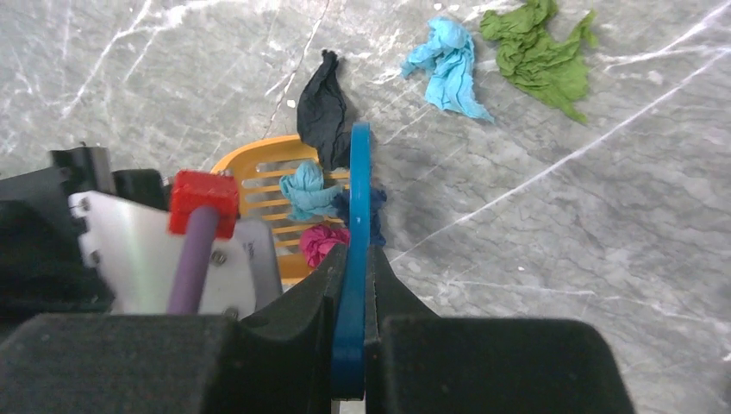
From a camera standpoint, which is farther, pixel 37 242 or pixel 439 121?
pixel 439 121

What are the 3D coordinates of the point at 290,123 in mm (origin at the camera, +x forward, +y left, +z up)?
(283, 62, 62)

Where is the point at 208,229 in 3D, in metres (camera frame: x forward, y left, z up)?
(0.105, 0.046, -0.007)

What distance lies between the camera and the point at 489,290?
0.26 m

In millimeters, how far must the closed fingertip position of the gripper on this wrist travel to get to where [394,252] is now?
133

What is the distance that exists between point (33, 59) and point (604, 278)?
0.52m

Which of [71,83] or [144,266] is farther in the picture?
[71,83]

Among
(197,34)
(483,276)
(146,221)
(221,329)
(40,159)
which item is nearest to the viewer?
(221,329)

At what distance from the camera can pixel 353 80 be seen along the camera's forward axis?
0.858 feet

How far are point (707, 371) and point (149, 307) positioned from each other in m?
0.31

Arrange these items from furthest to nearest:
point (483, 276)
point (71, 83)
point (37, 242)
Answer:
point (71, 83) > point (483, 276) > point (37, 242)

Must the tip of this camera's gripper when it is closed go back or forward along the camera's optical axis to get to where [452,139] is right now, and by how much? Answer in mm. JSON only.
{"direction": "forward", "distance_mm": 100}

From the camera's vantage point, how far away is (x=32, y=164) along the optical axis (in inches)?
15.03

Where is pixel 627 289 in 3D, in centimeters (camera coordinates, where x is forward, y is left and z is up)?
(23.6, -16.2, -5.3)

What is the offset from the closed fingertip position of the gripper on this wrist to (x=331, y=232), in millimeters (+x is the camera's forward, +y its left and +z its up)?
(131, 25, -2)

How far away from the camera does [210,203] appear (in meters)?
0.11

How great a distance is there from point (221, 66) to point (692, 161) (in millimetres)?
322

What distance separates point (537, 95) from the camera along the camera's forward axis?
224 millimetres

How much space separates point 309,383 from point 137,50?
0.35 metres

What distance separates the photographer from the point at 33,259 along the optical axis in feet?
0.45

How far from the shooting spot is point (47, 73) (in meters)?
0.35

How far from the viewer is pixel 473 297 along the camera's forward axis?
0.27m

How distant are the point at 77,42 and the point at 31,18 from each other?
0.06 m

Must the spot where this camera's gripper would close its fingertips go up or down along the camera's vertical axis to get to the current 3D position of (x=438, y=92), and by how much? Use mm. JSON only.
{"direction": "up", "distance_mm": 90}

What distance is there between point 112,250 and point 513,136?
0.716ft

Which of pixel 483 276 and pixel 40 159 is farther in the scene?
pixel 40 159

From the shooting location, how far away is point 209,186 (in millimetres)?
107
